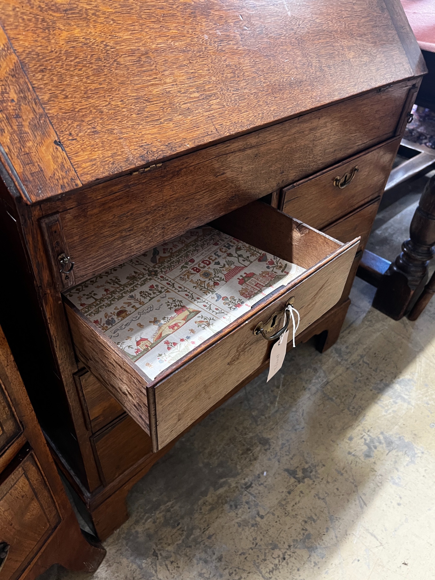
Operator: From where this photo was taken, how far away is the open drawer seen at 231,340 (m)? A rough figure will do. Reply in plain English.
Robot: About 0.88 m.
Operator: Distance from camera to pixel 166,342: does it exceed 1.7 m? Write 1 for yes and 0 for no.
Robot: 0
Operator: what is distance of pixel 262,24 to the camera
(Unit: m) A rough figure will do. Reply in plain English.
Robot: Roughly 1.04 m.
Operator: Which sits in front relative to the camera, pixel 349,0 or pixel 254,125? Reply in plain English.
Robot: That's pixel 254,125.
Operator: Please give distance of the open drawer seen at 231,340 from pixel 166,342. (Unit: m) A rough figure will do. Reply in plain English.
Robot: Best guess: 0.14 m.
